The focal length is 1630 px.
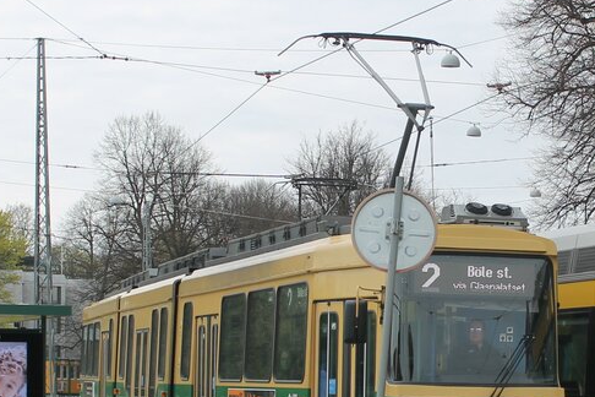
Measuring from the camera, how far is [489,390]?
567 inches

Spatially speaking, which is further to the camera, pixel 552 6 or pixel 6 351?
pixel 552 6

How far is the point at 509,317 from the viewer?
582 inches

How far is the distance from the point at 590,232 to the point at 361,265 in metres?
3.55

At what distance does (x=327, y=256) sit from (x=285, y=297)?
1238 mm

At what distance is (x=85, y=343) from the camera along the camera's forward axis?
102ft

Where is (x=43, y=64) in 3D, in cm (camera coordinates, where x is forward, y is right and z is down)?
(3834, -579, -304)

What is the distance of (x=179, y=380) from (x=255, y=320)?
364 cm

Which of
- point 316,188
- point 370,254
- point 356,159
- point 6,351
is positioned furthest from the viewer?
point 356,159

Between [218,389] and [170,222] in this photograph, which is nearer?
[218,389]

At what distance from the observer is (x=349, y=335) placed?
13.8 m

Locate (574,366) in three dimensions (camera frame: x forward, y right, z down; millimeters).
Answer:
(17388, 2993, 1814)

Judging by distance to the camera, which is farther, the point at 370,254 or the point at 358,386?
the point at 358,386

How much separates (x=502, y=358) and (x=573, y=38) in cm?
1785

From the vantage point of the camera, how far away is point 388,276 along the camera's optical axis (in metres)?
12.4

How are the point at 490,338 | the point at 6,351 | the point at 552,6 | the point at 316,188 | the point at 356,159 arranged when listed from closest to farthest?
1. the point at 490,338
2. the point at 6,351
3. the point at 552,6
4. the point at 316,188
5. the point at 356,159

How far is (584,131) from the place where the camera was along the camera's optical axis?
102ft

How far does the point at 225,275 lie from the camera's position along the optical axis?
1961 centimetres

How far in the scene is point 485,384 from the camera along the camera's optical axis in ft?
47.4

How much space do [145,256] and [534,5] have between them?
23.9 meters

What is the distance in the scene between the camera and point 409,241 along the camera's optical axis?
12.4m

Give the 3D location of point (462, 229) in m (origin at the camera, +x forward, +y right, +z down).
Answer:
(14.85, 1.50, 0.28)

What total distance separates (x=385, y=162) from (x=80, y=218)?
1544cm
